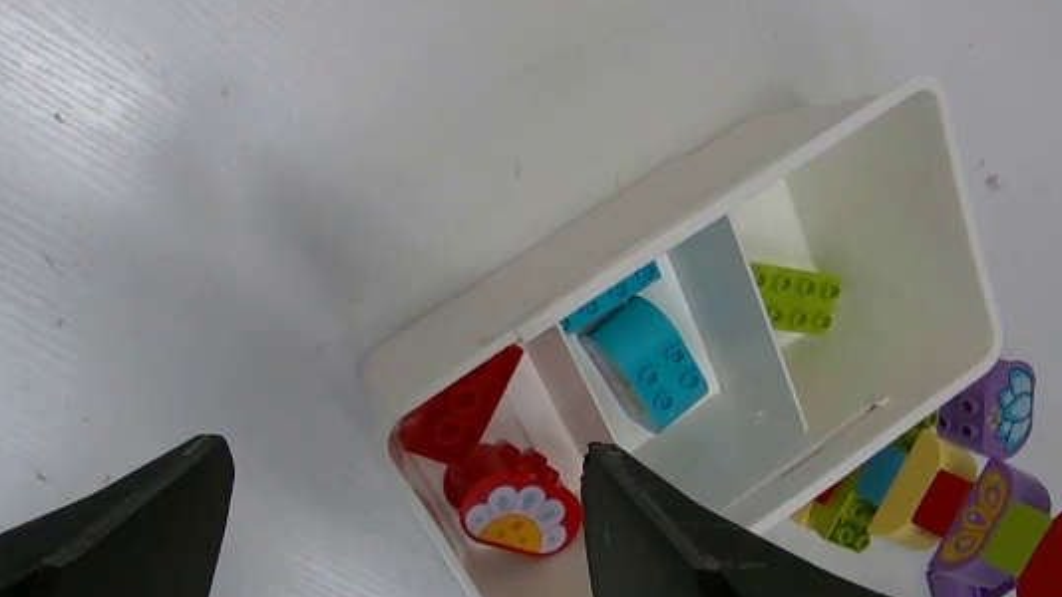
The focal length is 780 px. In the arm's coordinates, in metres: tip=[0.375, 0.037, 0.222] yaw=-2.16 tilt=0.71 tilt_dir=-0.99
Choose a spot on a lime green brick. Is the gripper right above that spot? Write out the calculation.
Lime green brick: pixel (796, 295)
Spot straight below the gripper: (267, 302)
Error right in the picture ≈ 0.262 m
Error up in the picture ≈ -0.004 m
Picture right, in the arm's axes = (cos(yaw), sin(yaw)) = (cos(-2.16), sin(-2.16)) = (-0.556, -0.831)
Picture up, in the arm's axes = (-sin(yaw), cos(yaw)) = (0.831, -0.556)
Move = error right * picture right + error up * picture up = 0.262 * (-0.556, -0.831) + (-0.004) * (0.831, -0.556) = (-0.149, -0.215) m
New position = tip + move = (0.375, 0.037) + (-0.149, -0.215) = (0.226, -0.178) m
Distance to move = sqrt((-0.149)^2 + (-0.215)^2) = 0.262 m
Lined up (within 0.02 m)? 0.262 >= 0.02, so no
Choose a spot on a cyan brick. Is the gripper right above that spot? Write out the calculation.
Cyan brick: pixel (651, 359)
Spot straight below the gripper: (267, 302)
Error right in the picture ≈ 0.167 m
Error up in the picture ≈ -0.027 m
Picture right, in the arm's axes = (cos(yaw), sin(yaw)) = (cos(-2.16), sin(-2.16)) = (-0.556, -0.831)
Picture up, in the arm's axes = (-sin(yaw), cos(yaw)) = (0.831, -0.556)
Move = error right * picture right + error up * picture up = 0.167 * (-0.556, -0.831) + (-0.027) * (0.831, -0.556) = (-0.115, -0.124) m
New position = tip + move = (0.375, 0.037) + (-0.115, -0.124) = (0.260, -0.087) m
Distance to move = sqrt((-0.115)^2 + (-0.124)^2) = 0.169 m
Lined up (within 0.02 m)? 0.169 >= 0.02, so no
